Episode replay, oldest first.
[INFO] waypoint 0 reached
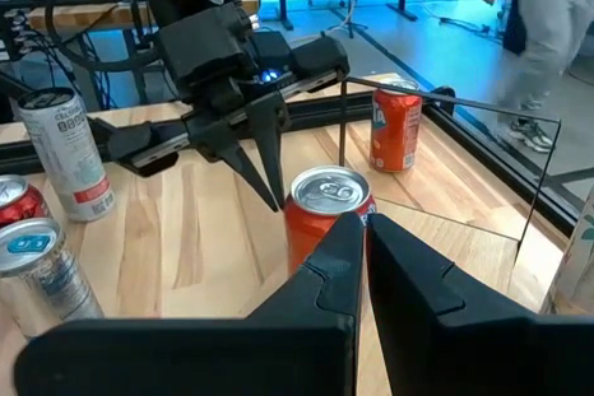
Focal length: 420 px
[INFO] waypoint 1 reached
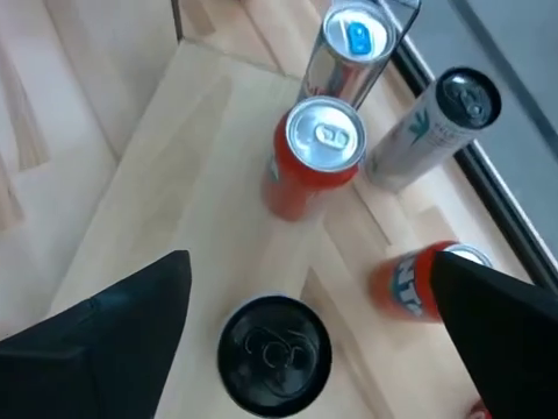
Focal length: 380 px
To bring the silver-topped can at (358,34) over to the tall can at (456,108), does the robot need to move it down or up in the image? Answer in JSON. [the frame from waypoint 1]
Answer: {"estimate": "down"}
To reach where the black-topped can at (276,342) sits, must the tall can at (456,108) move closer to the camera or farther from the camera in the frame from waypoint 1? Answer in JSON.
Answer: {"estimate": "closer"}
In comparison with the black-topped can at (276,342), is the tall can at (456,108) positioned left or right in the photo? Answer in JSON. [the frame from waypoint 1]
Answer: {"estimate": "right"}
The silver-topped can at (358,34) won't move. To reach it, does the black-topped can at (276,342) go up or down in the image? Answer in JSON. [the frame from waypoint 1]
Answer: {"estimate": "up"}
